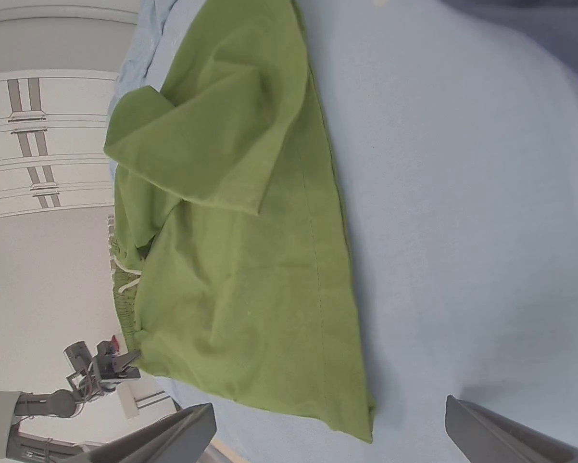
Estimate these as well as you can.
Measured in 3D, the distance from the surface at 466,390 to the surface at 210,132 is 179 millimetres.
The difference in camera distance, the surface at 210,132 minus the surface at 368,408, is 47 millimetres.
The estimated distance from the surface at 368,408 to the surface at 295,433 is 92 millimetres.
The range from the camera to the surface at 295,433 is 149 millimetres.
